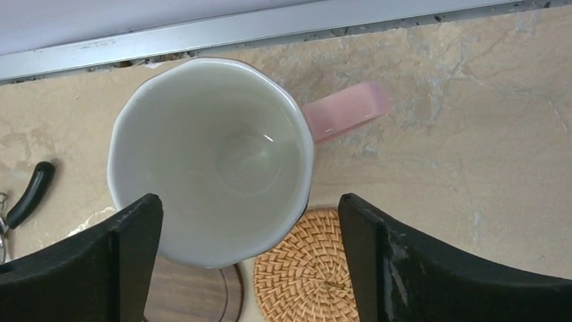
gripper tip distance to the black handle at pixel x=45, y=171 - 19.6 centimetres
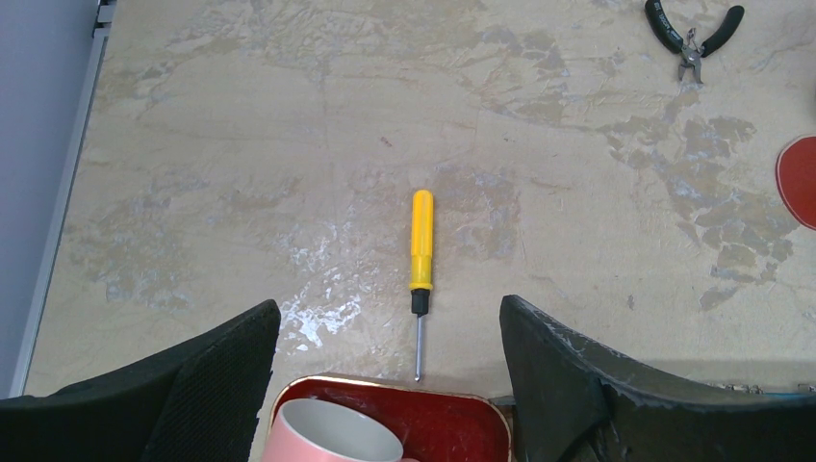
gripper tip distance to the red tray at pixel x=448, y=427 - 18.5 centimetres
